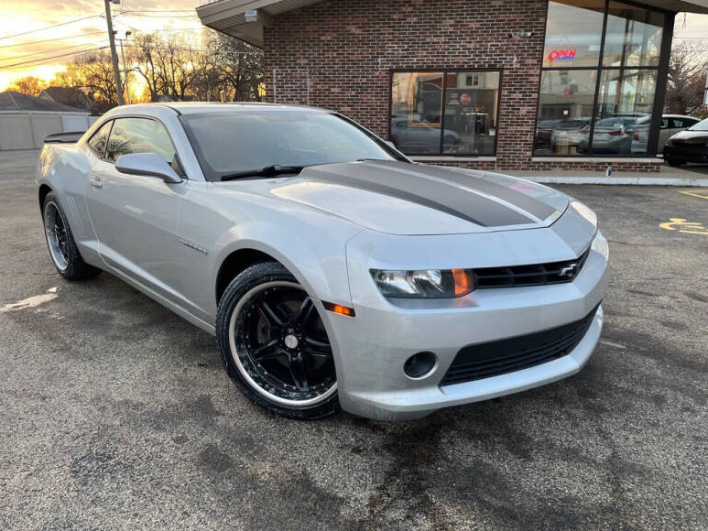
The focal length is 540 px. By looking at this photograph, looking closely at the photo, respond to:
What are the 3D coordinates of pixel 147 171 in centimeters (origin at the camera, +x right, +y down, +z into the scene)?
(-114, -52, 297)

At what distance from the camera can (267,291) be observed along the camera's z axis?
2499 millimetres

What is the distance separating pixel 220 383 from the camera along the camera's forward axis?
9.71 feet

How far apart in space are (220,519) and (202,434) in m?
0.58

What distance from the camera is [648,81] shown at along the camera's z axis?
12.6 metres

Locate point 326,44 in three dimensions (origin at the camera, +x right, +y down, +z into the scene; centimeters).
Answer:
(-64, -513, 1250)

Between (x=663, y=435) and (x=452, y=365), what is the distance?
1178 millimetres

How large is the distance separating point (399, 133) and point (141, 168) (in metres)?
10.7

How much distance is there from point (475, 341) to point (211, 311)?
1442 mm

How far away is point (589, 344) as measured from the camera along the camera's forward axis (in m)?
2.60

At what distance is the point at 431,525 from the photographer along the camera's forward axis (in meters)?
1.92

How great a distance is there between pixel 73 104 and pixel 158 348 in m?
72.5

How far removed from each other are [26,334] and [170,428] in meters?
1.73

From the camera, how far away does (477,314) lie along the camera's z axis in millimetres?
2056

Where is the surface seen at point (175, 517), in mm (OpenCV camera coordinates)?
(-649, 917, 1951)

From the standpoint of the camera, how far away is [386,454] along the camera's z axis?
7.67 ft

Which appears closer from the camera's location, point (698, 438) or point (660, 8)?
point (698, 438)

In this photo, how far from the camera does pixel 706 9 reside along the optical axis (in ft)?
37.1

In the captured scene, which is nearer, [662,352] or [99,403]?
[99,403]

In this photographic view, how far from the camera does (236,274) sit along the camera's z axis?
275cm

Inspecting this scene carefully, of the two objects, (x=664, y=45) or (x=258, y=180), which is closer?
(x=258, y=180)

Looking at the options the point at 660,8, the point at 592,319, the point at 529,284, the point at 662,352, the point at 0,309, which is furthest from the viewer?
the point at 660,8

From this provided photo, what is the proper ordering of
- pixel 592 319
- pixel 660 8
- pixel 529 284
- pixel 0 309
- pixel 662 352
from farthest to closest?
pixel 660 8 > pixel 0 309 > pixel 662 352 > pixel 592 319 > pixel 529 284
